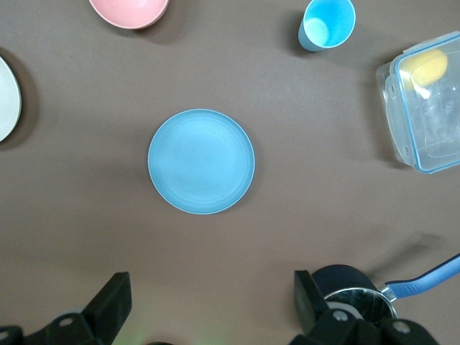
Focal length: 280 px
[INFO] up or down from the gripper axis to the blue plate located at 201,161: up
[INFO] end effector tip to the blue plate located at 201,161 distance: 15.2 inches
